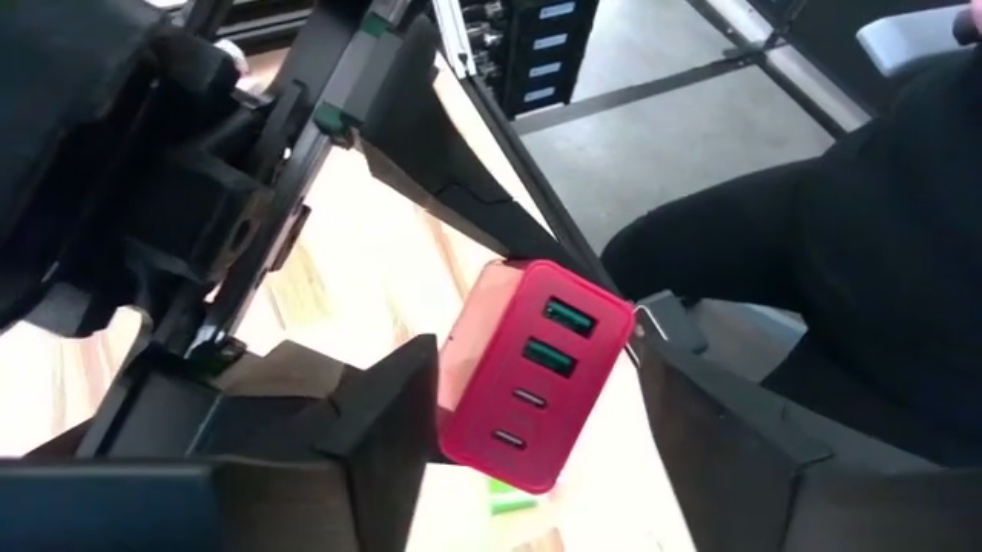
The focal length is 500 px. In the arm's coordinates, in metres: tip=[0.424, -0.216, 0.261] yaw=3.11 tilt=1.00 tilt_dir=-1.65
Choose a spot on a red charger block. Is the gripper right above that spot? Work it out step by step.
Red charger block: pixel (540, 331)
Where the gripper would land: (540, 366)
Offset right in the image ≈ -0.001 m
Offset up in the image ≈ 0.003 m
Image right, in the arm's axes = (cos(yaw), sin(yaw)) = (cos(3.11), sin(3.11)) = (-1.000, 0.032)
Image up, in the arm's axes = (-sin(yaw), cos(yaw)) = (-0.032, -1.000)
Move = offset right * image right + offset up * image up = -0.001 * (-1.000, 0.032) + 0.003 * (-0.032, -1.000) = (0.001, -0.003) m
New position = tip + move = (0.424, -0.216) + (0.001, -0.003) = (0.425, -0.219) m
Distance to move = sqrt(0.001^2 + (-0.003)^2) = 0.003 m
Lined up (within 0.02 m)? 0.003 < 0.02, so yes
